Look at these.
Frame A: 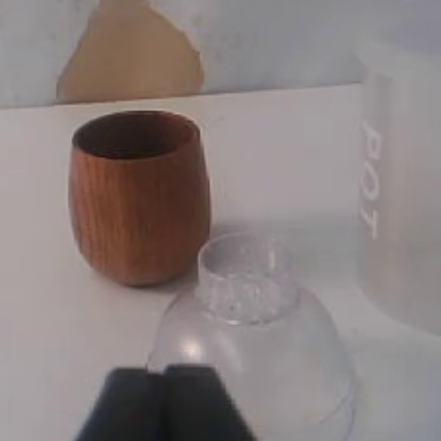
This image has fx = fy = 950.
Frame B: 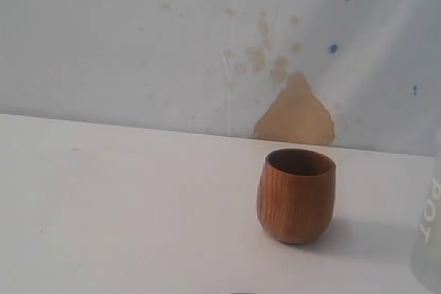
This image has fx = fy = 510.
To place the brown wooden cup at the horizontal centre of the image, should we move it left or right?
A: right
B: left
B: left
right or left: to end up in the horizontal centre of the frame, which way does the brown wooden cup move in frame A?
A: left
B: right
B: right
